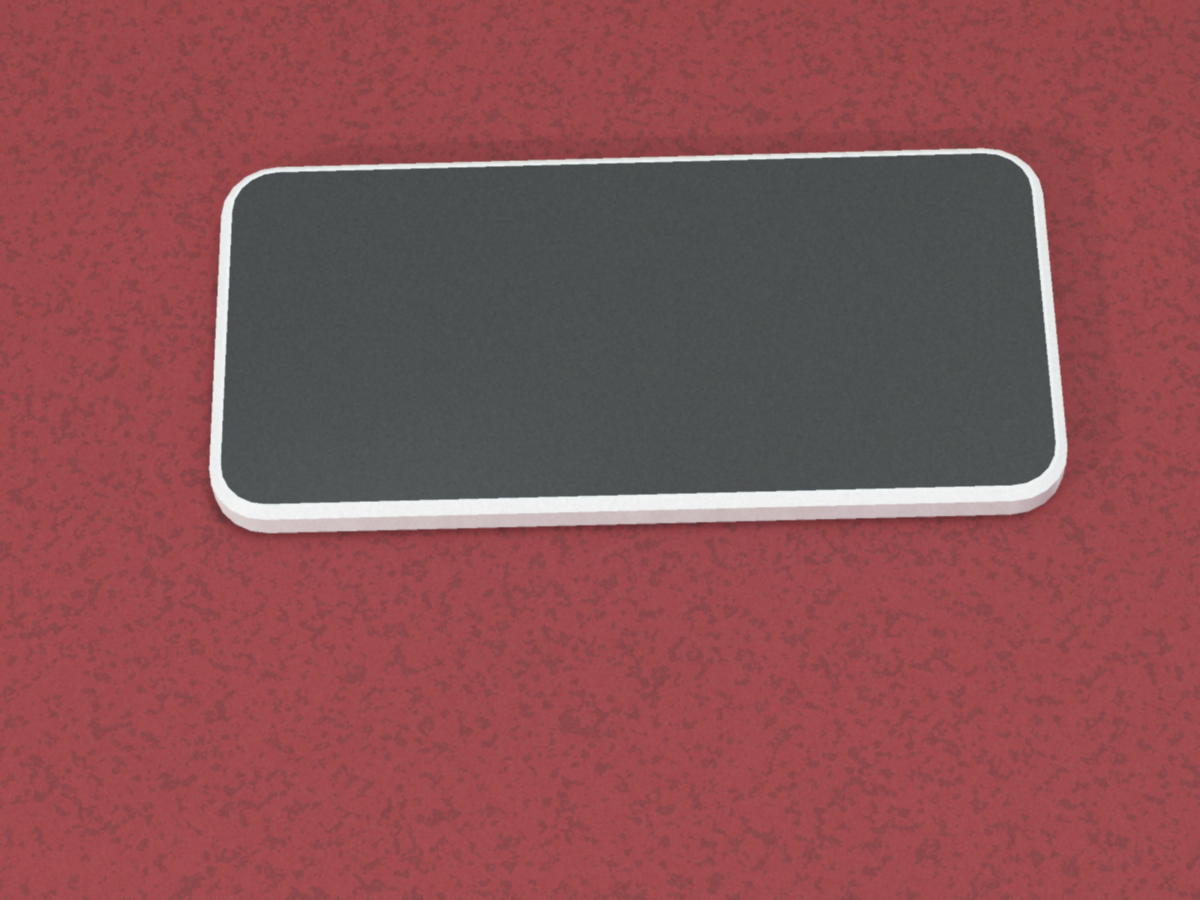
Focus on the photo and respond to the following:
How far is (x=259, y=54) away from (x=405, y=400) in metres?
0.082

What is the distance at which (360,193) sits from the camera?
1.780ft

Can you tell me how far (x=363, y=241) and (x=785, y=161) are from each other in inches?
2.93

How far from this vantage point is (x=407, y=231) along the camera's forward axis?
1.767 ft

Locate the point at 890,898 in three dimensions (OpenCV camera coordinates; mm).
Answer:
(45, 70, 490)

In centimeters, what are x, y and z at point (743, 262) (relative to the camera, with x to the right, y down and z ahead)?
(2.4, -3.2, 53.4)

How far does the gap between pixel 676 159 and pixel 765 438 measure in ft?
0.187

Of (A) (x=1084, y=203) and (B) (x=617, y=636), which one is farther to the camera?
(A) (x=1084, y=203)

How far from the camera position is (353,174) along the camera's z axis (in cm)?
54.4

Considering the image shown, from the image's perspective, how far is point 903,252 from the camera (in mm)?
534

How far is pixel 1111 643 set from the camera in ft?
1.669

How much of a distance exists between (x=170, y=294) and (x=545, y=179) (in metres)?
0.068

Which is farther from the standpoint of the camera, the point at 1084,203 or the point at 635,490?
the point at 1084,203

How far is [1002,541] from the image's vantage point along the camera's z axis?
0.518 m

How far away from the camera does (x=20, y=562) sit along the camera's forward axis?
52.0 centimetres

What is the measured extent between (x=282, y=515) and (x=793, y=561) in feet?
0.277

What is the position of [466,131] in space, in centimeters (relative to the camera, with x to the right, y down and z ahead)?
(-2.4, -5.7, 55.8)

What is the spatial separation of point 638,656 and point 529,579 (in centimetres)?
2.3

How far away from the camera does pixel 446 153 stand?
0.556 m

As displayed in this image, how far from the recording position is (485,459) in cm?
51.8
